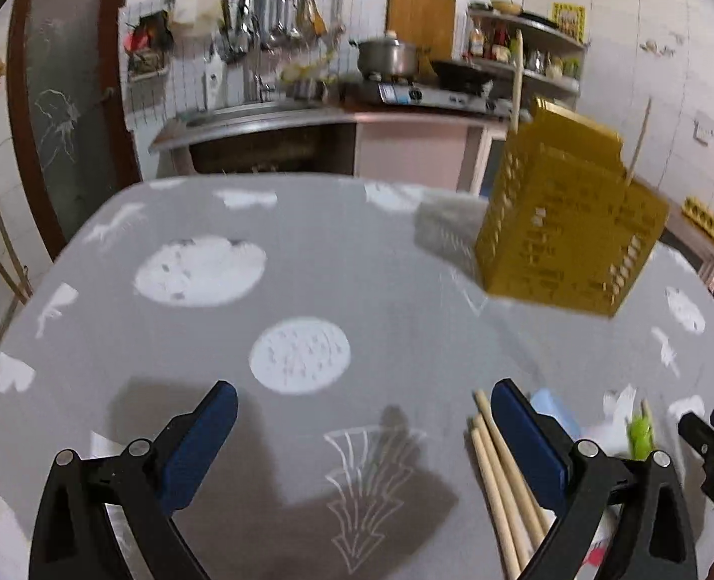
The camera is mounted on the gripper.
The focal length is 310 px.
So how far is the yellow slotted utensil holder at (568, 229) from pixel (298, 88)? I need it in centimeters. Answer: about 129.6cm
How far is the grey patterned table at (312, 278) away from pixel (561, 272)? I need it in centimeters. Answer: about 20.5cm
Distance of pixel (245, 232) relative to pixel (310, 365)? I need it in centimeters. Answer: about 16.4cm
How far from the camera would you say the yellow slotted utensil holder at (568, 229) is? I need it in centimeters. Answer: about 19.2cm
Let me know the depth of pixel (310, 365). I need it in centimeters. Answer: about 18.1cm
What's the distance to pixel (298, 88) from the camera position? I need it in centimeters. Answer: about 111.1cm
